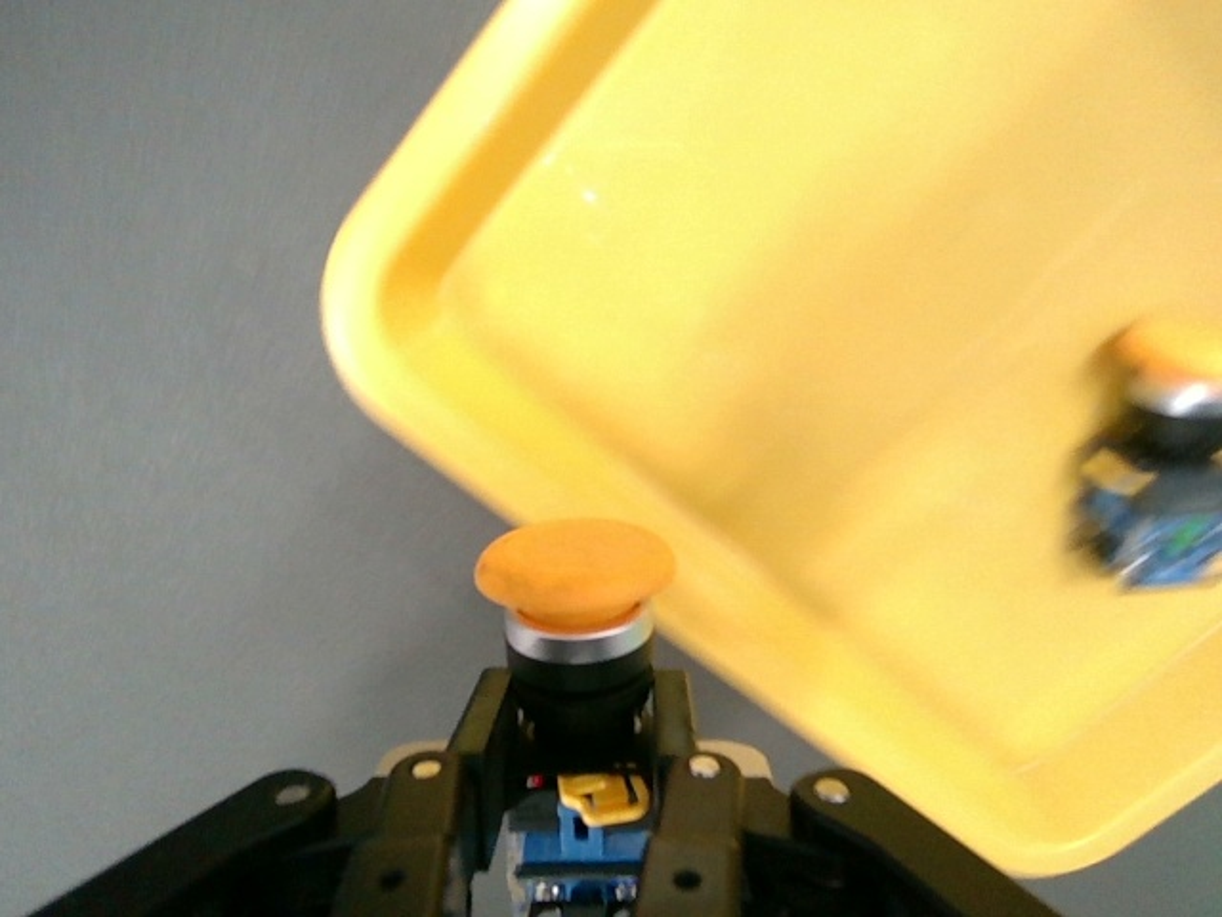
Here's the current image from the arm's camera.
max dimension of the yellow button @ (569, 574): 38 mm.
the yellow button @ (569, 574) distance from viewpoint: 140 mm.
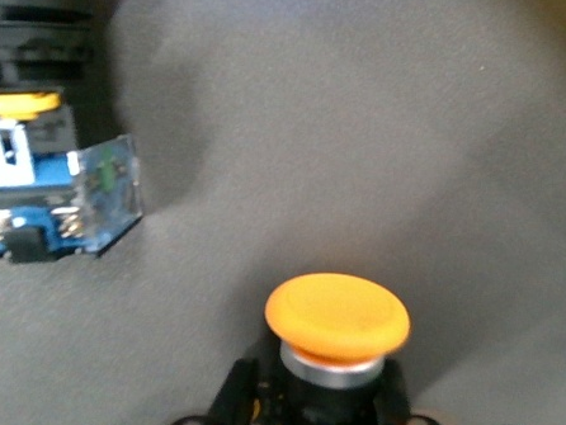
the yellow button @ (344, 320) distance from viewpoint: 131 mm.
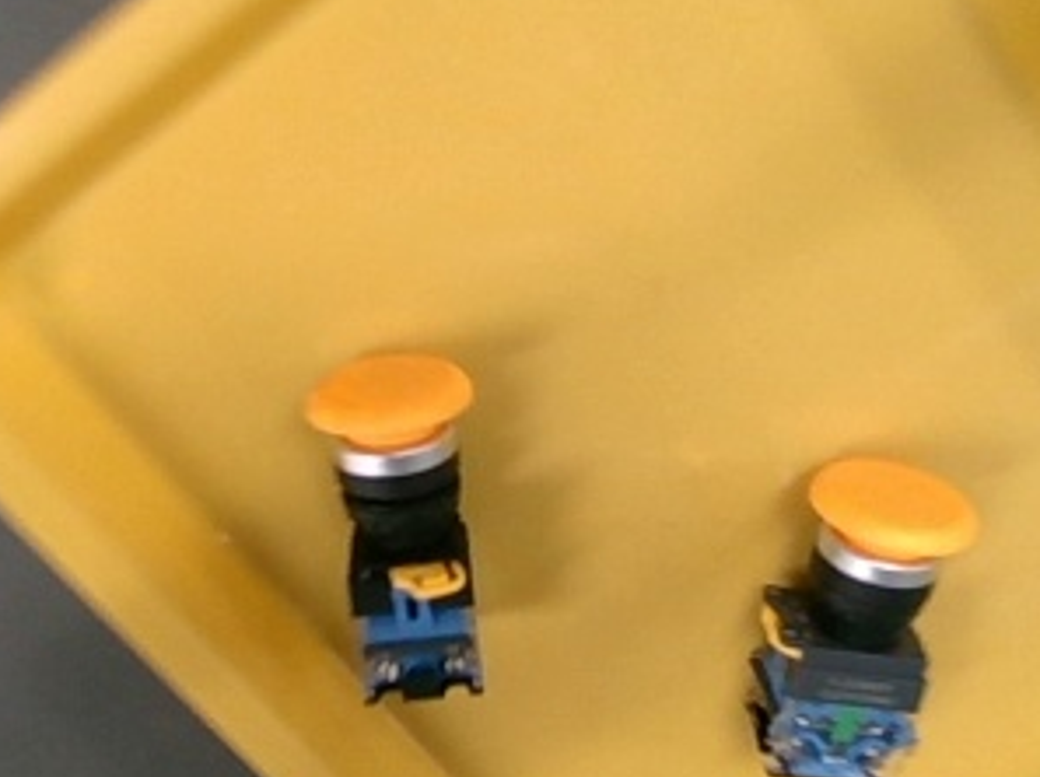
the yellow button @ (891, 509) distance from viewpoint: 316 mm.
